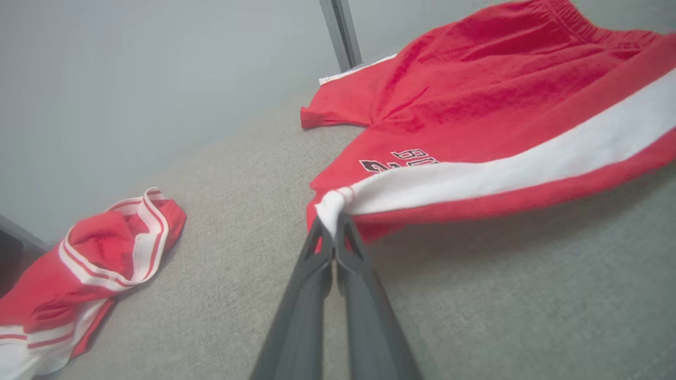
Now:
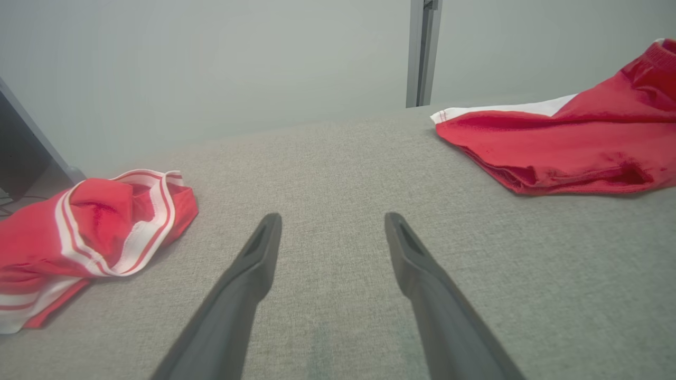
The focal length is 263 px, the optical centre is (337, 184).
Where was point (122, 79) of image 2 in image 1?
[65, 138]
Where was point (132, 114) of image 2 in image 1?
[88, 169]
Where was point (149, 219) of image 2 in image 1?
[146, 232]
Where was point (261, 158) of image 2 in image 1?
[226, 157]
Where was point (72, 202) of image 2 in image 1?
[72, 243]
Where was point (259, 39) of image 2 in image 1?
[185, 56]
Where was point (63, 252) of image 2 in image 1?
[82, 281]
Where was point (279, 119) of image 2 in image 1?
[232, 125]
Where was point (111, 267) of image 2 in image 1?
[129, 279]
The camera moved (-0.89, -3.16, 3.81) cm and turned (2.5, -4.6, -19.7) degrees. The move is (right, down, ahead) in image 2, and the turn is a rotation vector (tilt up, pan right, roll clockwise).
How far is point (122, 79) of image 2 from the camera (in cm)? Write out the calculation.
Same point in image 1: (65, 138)
Lens distortion: too large to triangulate
Depth by eye: about 57.1 cm
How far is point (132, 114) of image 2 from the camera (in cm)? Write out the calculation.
Same point in image 1: (88, 169)
Lens distortion: too large to triangulate
Depth by eye: about 61.7 cm
